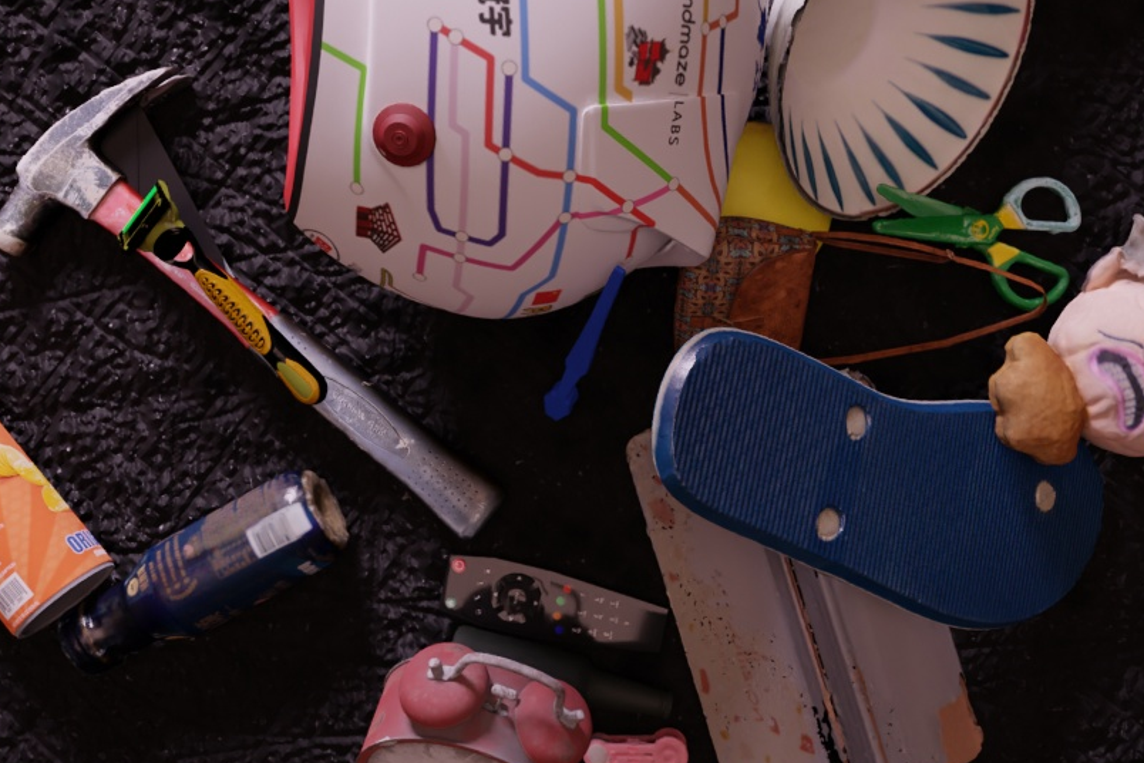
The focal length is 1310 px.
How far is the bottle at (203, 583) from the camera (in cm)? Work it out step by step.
Edge pixels: (62, 649), (337, 500)
Actual size ≈ 17.0 cm
Size in pixels = √((337 − 62)² + (649 − 500)²) = 313 px
Distance from the camera = focal length × actual size ÷ size in pixels = 1310 × 17.0 ÷ 313 = 71.2 cm
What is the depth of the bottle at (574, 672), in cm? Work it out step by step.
Edge pixels: (456, 627), (669, 717)
Actual size ≈ 12.6 cm
Size in pixels = √((669 − 456)² + (717 − 627)²) = 231 px
Distance from the camera = focal length × actual size ÷ size in pixels = 1310 × 12.6 ÷ 231 = 71.5 cm
